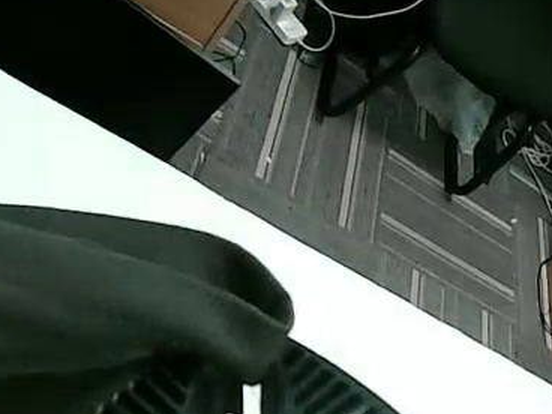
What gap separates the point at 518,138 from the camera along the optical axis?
1.772 m

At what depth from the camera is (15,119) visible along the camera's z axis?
427 millimetres

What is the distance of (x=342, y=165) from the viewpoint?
1.728m

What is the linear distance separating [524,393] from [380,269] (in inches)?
42.28

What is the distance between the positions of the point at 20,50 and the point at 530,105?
1085mm

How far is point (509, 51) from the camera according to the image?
155.9 cm

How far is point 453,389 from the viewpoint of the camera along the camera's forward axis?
504 mm

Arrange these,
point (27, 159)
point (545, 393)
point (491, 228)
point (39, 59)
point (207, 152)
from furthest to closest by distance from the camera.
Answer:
1. point (491, 228)
2. point (207, 152)
3. point (39, 59)
4. point (545, 393)
5. point (27, 159)

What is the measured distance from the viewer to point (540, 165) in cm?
221.3

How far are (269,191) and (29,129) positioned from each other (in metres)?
1.131

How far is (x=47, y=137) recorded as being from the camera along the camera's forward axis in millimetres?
432

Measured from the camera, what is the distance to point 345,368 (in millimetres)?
463

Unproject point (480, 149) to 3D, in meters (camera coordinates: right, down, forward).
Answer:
(0.581, -0.163, 1.949)

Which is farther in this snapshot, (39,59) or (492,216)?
(492,216)

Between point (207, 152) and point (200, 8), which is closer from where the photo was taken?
point (200, 8)

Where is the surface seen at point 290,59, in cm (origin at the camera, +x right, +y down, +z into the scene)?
(3.8, -39.1, 182.0)

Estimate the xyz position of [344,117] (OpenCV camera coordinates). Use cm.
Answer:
(18.2, -23.7, 182.2)

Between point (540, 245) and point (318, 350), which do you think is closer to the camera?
point (318, 350)

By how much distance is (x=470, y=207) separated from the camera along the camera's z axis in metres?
1.920

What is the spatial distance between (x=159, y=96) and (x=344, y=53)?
0.966m

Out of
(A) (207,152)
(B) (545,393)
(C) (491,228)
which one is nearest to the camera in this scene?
(B) (545,393)

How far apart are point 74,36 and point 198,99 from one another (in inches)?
8.58

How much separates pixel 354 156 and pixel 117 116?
0.768m
